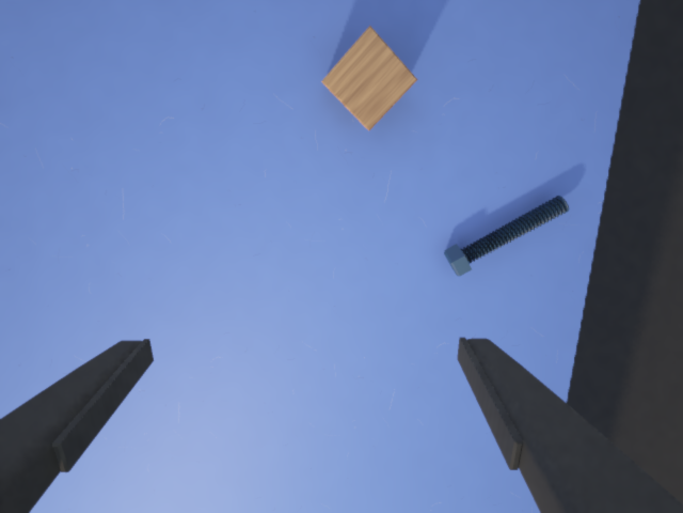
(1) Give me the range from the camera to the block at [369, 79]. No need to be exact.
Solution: Approximately 26 centimeters
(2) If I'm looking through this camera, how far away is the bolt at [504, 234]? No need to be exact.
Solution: Approximately 33 centimeters
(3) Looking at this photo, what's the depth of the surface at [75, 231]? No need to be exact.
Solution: Approximately 34 centimeters
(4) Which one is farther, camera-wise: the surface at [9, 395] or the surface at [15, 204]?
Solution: The surface at [9, 395]
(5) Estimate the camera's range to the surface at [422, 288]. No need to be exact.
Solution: Approximately 36 centimeters
